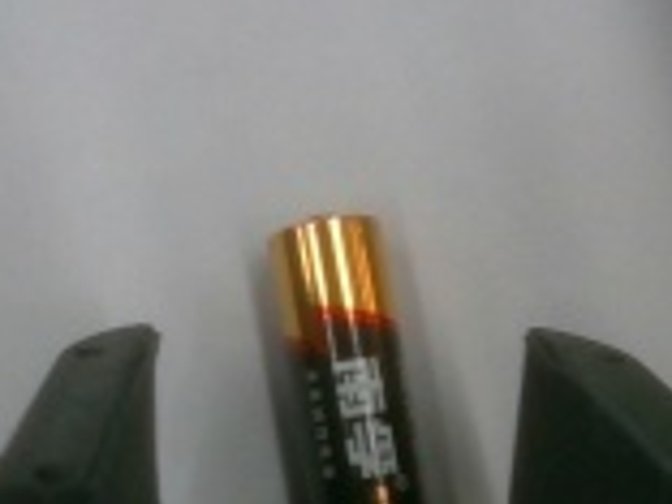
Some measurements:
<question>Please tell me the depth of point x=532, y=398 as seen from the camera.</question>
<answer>around 9.3 cm</answer>
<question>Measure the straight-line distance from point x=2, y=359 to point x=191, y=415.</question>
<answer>around 2.5 cm</answer>
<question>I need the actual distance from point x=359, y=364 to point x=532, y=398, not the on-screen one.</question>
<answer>around 2.2 cm</answer>
